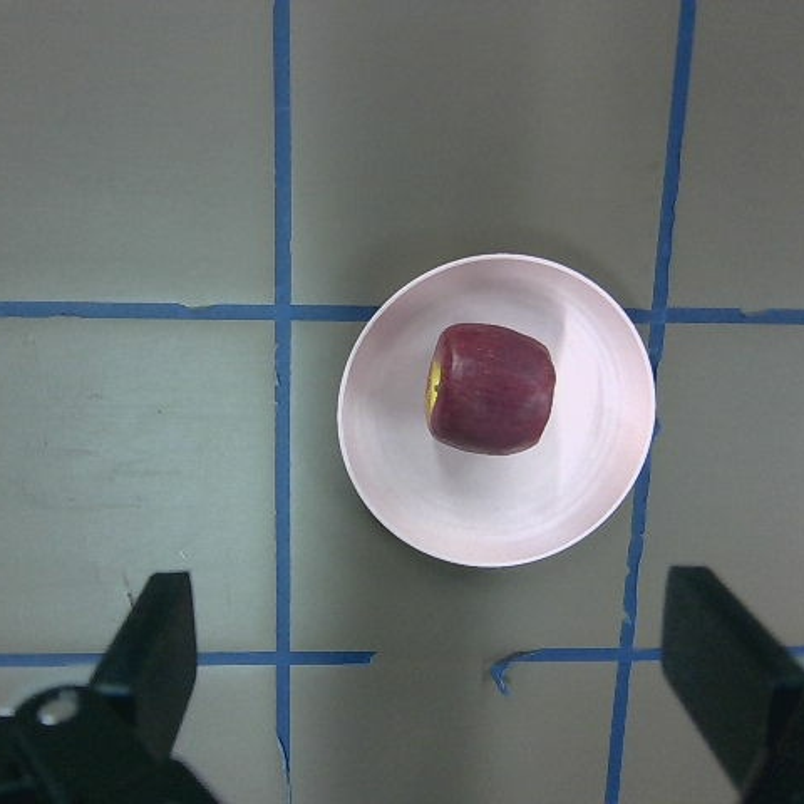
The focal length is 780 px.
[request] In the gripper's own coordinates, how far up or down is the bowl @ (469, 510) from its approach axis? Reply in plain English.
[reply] Go 4.3 inches down.
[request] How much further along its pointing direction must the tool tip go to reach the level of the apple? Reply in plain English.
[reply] Something like 10.8 inches.
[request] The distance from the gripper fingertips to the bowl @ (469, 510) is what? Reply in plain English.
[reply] roughly 14.4 inches
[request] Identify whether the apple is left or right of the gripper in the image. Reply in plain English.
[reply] Right, I think.
